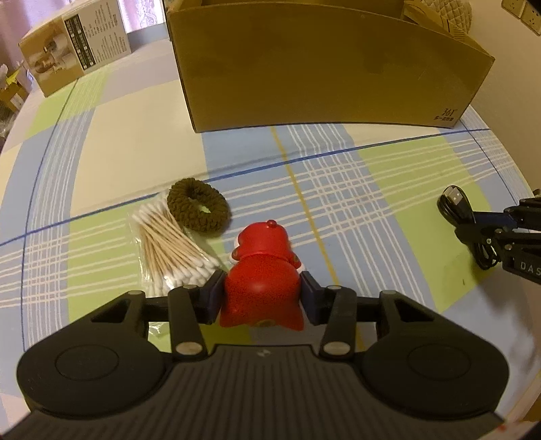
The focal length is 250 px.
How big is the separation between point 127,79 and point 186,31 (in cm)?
21.7

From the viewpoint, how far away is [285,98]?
0.685 ft

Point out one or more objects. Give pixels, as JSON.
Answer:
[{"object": "printed carton", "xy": [74, 47]}, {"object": "brown hair tie", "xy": [200, 210]}]

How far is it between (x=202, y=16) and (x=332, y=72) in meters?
0.12

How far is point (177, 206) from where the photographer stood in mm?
169

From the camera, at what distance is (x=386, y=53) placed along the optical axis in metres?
0.16

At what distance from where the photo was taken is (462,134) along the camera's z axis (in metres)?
0.26

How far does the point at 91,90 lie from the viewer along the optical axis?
0.28 meters

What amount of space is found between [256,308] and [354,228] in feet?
0.37

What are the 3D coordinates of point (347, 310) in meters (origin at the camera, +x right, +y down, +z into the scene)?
(0.030, 0.034, 0.081)

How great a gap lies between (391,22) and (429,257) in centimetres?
19.7

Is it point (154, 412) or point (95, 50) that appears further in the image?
point (95, 50)

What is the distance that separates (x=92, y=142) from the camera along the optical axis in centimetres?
23.1

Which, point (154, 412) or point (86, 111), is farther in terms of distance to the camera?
point (86, 111)

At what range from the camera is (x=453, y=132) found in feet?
0.85

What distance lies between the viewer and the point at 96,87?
28.2 cm

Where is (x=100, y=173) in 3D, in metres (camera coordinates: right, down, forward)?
(-0.164, -0.042, 0.212)
